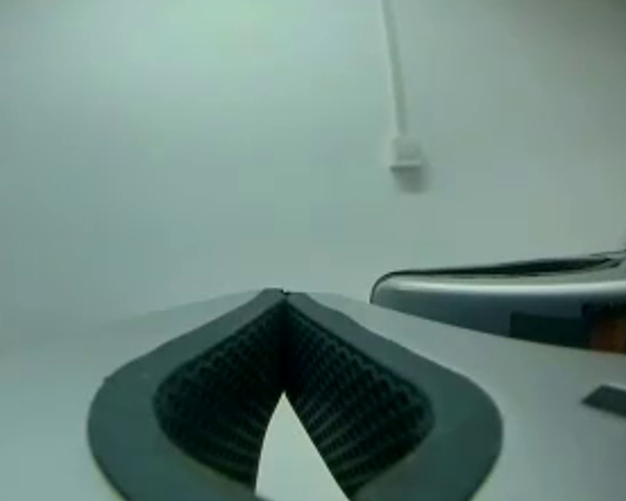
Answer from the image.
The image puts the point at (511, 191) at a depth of one thousand fifty-three millimetres.
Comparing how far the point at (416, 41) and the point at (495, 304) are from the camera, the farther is the point at (416, 41).
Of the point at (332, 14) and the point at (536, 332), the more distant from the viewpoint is the point at (332, 14).
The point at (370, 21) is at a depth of nine hundred twenty-seven millimetres.
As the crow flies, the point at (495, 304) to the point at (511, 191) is one thousand one hundred forty-five millimetres.
